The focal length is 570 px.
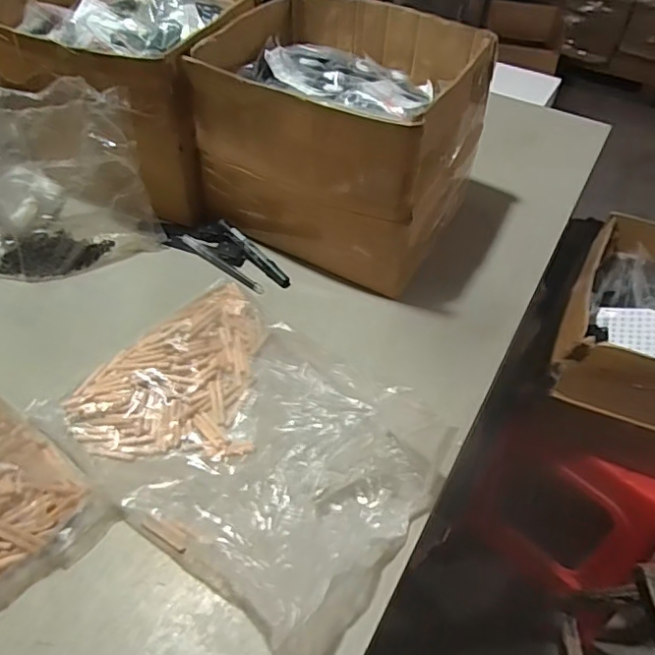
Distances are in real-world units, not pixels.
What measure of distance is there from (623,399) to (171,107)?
2.454 ft

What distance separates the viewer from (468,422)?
2.044 ft

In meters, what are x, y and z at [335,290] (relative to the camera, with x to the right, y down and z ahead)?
(0.010, -0.049, 0.733)

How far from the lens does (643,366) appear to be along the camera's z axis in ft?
2.719

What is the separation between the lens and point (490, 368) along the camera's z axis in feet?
2.201

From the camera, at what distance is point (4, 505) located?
517 mm

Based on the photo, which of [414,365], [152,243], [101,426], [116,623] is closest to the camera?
[116,623]

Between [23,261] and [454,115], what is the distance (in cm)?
55.1

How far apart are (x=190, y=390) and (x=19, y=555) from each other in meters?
0.208

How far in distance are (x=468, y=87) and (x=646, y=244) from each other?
1.766 feet

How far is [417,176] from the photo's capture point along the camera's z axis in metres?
0.601

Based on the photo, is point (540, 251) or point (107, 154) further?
point (540, 251)

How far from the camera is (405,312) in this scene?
2.381ft

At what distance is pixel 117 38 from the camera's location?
0.683 m

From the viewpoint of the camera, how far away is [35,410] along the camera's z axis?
0.553m

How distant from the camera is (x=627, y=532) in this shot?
98.3 cm

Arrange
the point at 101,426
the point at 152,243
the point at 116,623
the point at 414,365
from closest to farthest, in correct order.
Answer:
the point at 116,623
the point at 101,426
the point at 414,365
the point at 152,243

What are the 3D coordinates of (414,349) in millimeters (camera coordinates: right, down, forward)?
(102, 25, 688)

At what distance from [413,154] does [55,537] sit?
49.2cm

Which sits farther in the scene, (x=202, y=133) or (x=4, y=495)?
(x=202, y=133)

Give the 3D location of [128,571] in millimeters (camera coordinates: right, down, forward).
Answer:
(-176, 214, 512)

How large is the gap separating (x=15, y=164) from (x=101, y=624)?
52.4 cm

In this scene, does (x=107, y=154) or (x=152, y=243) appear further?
(x=152, y=243)
